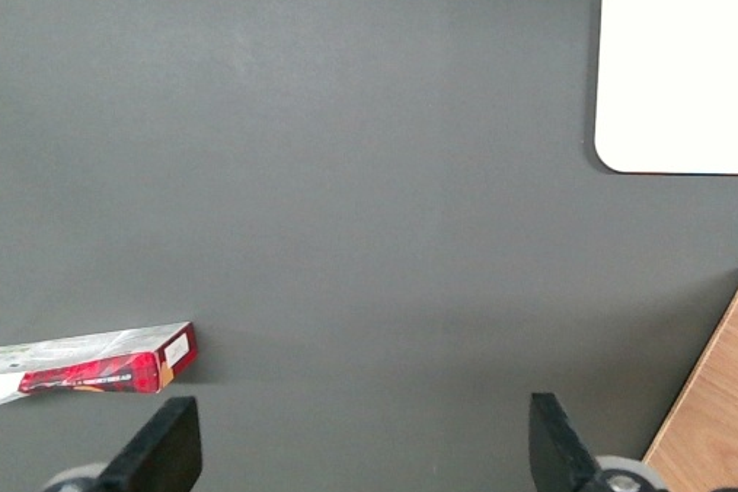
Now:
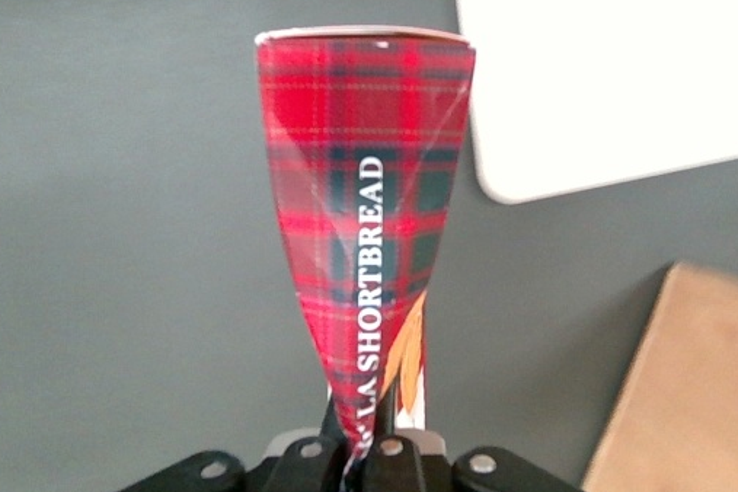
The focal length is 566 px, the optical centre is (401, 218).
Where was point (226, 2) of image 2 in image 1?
out of view
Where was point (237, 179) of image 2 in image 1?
[400, 102]
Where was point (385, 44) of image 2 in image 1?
moved
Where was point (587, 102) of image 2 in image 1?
[695, 100]
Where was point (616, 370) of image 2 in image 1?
[686, 355]
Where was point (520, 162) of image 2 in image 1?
[630, 138]
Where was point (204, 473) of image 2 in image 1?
on the gripper
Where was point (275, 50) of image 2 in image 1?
moved
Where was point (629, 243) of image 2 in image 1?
[715, 234]
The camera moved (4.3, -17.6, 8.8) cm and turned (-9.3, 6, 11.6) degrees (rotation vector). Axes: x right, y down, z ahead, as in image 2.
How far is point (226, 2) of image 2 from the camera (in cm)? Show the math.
Match in image 1: out of view, so can't triangulate
Estimated depth ≈ 44.2 cm
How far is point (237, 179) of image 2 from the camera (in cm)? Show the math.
Match in image 1: (400, 102)
Lens distortion: small
Corrected for the turn = (400, 102) rotated by (9.3, -6, -11.6) degrees = (305, 10)
Parallax in y = 10 − 179 = -169 px
Pixels from centre = 10 − 218 = -208 px
Depth = (focal length × move down − pixels from centre × move ahead) / parallax = (566 × (-17.6) − (-208) × 8.8) / (-169) = (-9961.6 − (-1830.4)) / (-169) = -8131.2 / (-169) = 48.1 cm
